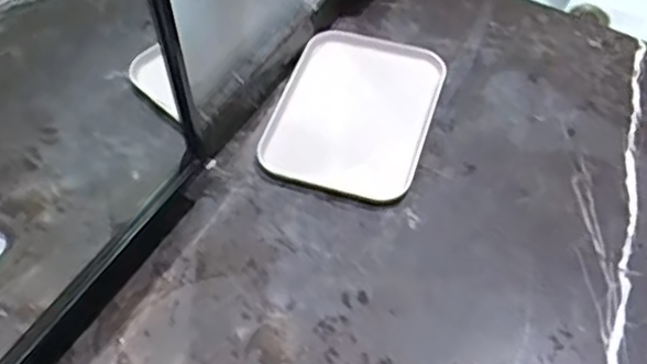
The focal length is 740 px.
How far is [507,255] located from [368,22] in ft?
1.07

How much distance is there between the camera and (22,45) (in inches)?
31.61

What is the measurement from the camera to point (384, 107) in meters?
0.75

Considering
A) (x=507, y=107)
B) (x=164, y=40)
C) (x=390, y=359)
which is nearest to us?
(x=164, y=40)

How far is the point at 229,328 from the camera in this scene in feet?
2.00

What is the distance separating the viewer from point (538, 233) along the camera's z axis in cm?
66.8

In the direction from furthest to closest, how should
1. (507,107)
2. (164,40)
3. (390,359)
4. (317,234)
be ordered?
1. (507,107)
2. (317,234)
3. (390,359)
4. (164,40)

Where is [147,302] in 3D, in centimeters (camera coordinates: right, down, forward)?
(-14.8, 10.2, 62.6)

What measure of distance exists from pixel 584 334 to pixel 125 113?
480 millimetres

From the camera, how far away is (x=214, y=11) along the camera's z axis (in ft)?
2.07

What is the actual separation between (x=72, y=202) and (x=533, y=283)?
0.42m

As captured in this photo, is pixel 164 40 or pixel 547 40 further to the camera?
pixel 547 40

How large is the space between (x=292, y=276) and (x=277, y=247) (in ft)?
0.10

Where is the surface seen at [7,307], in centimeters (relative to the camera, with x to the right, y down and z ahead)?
(-26.6, 10.5, 62.4)

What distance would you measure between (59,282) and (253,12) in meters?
0.30

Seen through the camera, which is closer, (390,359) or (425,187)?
(390,359)

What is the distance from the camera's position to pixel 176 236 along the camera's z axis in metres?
0.67

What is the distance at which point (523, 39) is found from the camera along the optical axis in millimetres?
800

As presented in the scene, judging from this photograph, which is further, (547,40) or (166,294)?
(547,40)

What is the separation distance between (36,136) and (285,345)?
1.100 ft

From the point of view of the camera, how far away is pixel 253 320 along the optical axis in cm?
61.6

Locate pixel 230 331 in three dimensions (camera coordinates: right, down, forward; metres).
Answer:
(-0.076, 0.123, 0.609)

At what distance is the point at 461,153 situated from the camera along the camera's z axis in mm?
716
